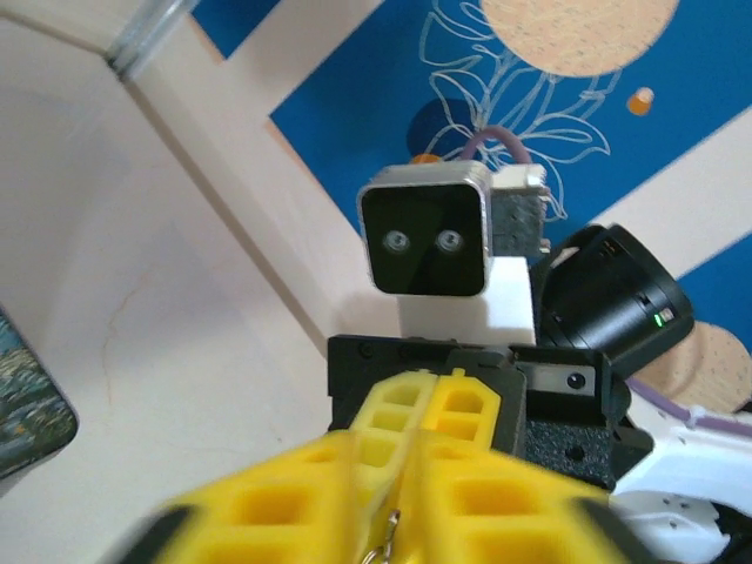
1. Please estimate the fingertips' distance from the shackle at pixel (x=387, y=542).
That's about 2.1 cm.
